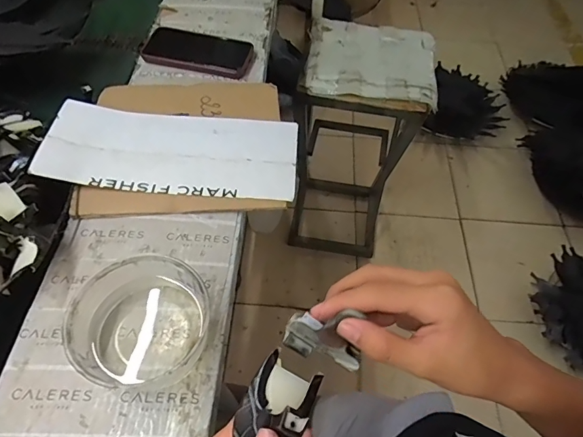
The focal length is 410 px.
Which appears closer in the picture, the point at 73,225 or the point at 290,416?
the point at 290,416

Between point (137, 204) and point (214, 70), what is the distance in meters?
0.254

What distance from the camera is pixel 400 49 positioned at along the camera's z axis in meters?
0.992

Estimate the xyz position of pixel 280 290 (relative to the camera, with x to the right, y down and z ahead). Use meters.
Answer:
(-0.036, 0.235, 1.321)

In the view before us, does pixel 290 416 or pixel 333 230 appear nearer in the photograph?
pixel 290 416

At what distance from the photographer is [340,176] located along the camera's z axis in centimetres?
160.5

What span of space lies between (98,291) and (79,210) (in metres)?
0.145

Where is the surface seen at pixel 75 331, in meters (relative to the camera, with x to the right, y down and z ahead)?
(-0.186, 0.097, 0.355)

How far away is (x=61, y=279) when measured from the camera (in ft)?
1.418

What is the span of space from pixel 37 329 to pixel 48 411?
82 mm

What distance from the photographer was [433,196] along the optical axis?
5.041 ft

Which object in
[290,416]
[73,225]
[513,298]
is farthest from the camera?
[513,298]

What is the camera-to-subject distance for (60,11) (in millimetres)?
806

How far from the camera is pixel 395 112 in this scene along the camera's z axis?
88.7 cm

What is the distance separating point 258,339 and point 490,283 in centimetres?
79.7

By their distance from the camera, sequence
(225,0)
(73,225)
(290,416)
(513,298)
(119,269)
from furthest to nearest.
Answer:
1. (513,298)
2. (225,0)
3. (73,225)
4. (119,269)
5. (290,416)

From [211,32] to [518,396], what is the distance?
662 mm

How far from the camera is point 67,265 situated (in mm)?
442

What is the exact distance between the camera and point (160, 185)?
0.490 m

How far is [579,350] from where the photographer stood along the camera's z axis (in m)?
1.182

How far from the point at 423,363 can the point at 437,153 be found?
5.171ft

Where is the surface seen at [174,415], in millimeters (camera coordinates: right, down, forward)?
(-105, 176, 364)

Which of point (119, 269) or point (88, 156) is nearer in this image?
point (119, 269)
